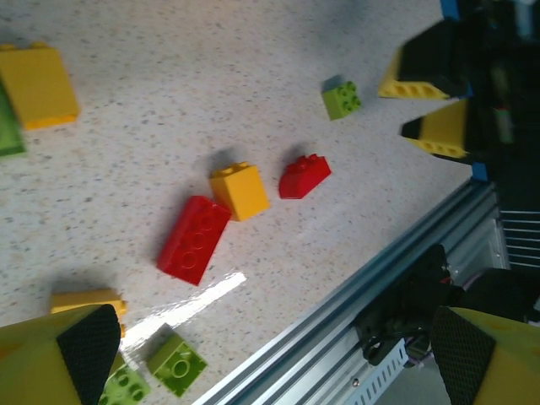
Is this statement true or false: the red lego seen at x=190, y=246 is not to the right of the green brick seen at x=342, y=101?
True
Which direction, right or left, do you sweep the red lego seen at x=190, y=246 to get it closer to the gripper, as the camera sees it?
Right
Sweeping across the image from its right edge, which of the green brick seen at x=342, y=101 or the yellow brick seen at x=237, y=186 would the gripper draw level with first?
The green brick
